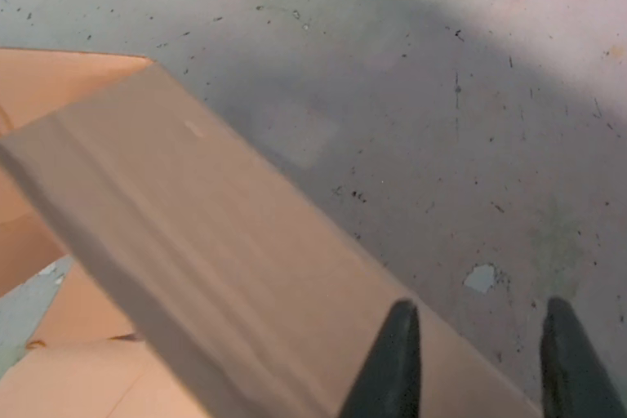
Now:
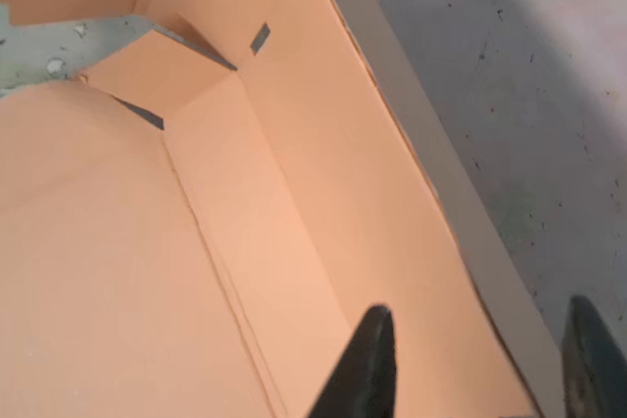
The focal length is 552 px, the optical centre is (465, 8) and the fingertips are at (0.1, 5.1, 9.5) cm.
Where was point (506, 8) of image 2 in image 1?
[462, 26]
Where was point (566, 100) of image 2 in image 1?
[565, 85]
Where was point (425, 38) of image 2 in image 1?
[394, 103]
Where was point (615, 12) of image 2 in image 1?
out of view
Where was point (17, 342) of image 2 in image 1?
out of view
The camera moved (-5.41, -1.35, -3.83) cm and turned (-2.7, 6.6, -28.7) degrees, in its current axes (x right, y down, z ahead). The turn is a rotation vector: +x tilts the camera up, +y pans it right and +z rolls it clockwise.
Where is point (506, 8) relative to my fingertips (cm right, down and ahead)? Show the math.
Match in image 1: (462, 26)
Lens distortion: small
Corrected for the turn = (462, 26) rotated by (2.7, -6.6, 28.7) degrees = (399, -18)
Shift in x = 399 - 506 = -107 px
Pixels from centre = 399 - 465 = -66 px
Depth = (focal length * move right - pixels from centre * move ahead) / shift = (552 * (-5.41) - (-66) * (-3.83)) / (-107) = (-2986.32 - 252.78) / (-107) = -3239.1 / (-107) = 30.3 cm
Right of the camera = (x - centre x) * depth / focal length = (506 - 465) * 30.3 / 552 = 2.3 cm
Down from the camera = (y - centre y) * depth / focal length = (8 - 8) * 30.3 / 552 = 0.0 cm
Offset = (right, down, depth) - fingertips = (2.3, 0.0, 30.3) - (0.1, 5.1, 9.5) = (2.2, -5.1, 20.8) cm
Would the fingertips close on that exact spot? no
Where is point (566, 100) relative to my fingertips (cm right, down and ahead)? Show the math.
Match in image 1: (565, 85)
Lens distortion: small
Corrected for the turn = (565, 85) rotated by (2.7, -6.6, 28.7) degrees = (461, 81)
Shift in x = 461 - 566 = -105 px
Pixels from centre = 461 - 465 = -4 px
Depth = (focal length * move right - pixels from centre * move ahead) / shift = (552 * (-5.41) - (-4) * (-3.83)) / (-105) = (-2986.32 - 15.32) / (-105) = -3001.64 / (-105) = 28.6 cm
Right of the camera ≈ 5.3 cm
Down from the camera ≈ 4.4 cm
Offset = (right, down, depth) - fingertips = (5.3, 4.4, 28.6) - (0.1, 5.1, 9.5) = (5.2, -0.7, 19.1) cm
Would the fingertips close on that exact spot? no
